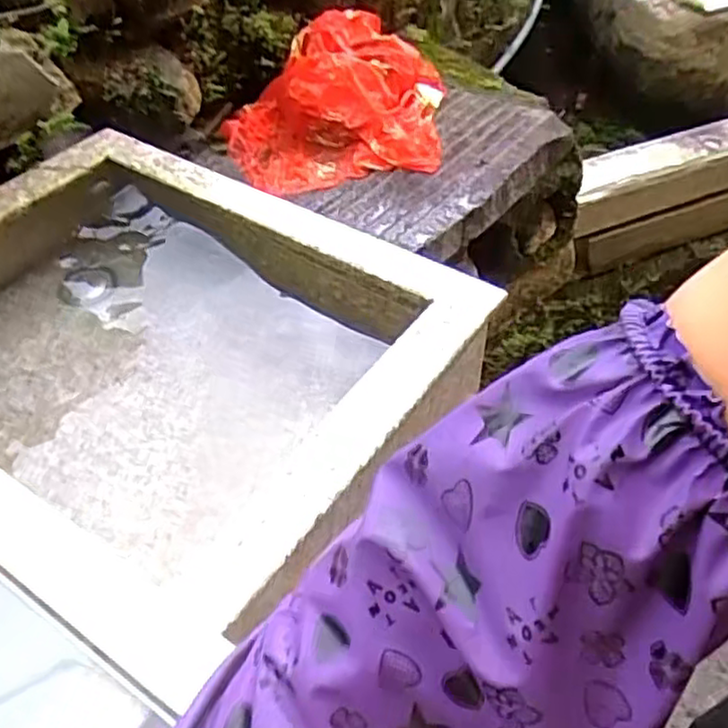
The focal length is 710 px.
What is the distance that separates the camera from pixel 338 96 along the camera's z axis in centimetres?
108.7

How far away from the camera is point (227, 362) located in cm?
78.4

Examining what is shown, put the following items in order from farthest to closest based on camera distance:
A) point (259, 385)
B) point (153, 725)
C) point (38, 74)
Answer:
point (259, 385), point (38, 74), point (153, 725)

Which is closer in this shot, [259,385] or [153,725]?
[153,725]

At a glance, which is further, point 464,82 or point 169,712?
point 464,82

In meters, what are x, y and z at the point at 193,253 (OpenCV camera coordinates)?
(-0.203, -0.132, 0.847)

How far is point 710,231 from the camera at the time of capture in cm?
153.8

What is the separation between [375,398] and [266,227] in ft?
0.869

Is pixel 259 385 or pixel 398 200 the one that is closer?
pixel 259 385

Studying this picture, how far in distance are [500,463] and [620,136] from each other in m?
1.769

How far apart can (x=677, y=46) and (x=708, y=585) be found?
1641 mm

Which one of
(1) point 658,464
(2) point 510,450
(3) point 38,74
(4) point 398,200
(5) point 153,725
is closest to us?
(1) point 658,464

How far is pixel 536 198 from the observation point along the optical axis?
1.200 m

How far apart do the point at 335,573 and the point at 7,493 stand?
36.6cm

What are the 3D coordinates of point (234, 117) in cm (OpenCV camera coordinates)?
(-20.7, -39.4, 113.0)

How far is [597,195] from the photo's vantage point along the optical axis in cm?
135.1

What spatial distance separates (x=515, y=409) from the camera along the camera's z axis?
0.233 m

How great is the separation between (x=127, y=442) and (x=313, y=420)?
7.35 inches

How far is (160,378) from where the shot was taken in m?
0.772

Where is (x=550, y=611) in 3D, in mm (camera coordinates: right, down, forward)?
(54, 72, 210)

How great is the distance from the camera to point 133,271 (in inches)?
33.55

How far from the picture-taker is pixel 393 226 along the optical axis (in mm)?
1007

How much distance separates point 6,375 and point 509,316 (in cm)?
90.8
